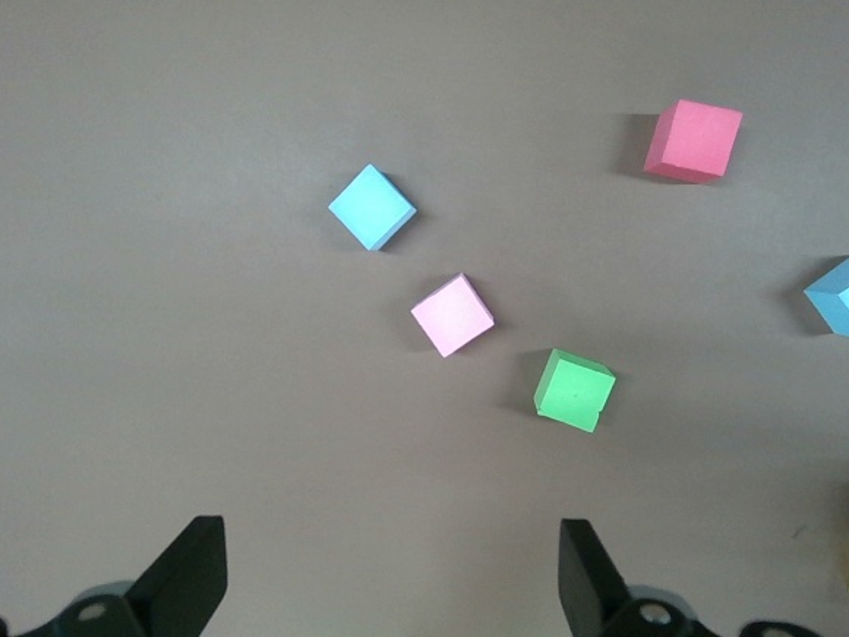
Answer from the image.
State the gripper-frame displacement from the fingertips to the light blue cube at (372, 210).
A: left 1.8 inches, down 6.0 inches, forward 16.2 inches
B: left 1.8 inches, up 6.0 inches, forward 16.2 inches
C: right 1.8 inches, up 6.0 inches, forward 16.2 inches
D: right 1.8 inches, down 6.0 inches, forward 16.2 inches
B

Which direction and how far sideways to align the fingertips with the green block at (574, 388)?
A: right 6.2 inches
B: left 6.2 inches
A

